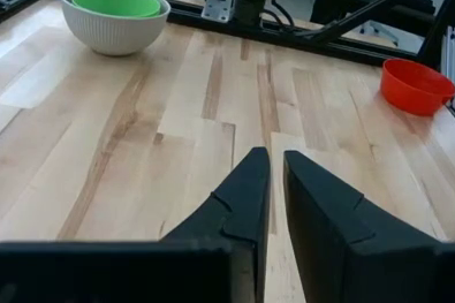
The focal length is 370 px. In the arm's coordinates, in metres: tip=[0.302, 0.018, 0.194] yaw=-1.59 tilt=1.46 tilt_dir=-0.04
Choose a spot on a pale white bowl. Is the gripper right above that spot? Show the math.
Pale white bowl: at (115, 36)
Spot straight below the gripper: below the image
Error right in the image ≈ -0.157 m
Error up in the image ≈ 0.381 m
Image right, in the arm's axes = (cos(yaw), sin(yaw)) = (cos(-1.59), sin(-1.59)) = (-0.019, -1.000)
Image up, in the arm's axes = (-sin(yaw), cos(yaw)) = (1.000, -0.019)
Move = error right × image right + error up × image up = -0.157 × (-0.019, -1.000) + 0.381 × (1.000, -0.019) = (0.384, 0.150) m
Goal = tip + move = (0.302, 0.018) + (0.384, 0.150) = (0.686, 0.168) m
Distance to move = √(0.384² + 0.150²) = 0.412 m
Lined up (within 0.02 m)? 0.412 ≥ 0.02, so no
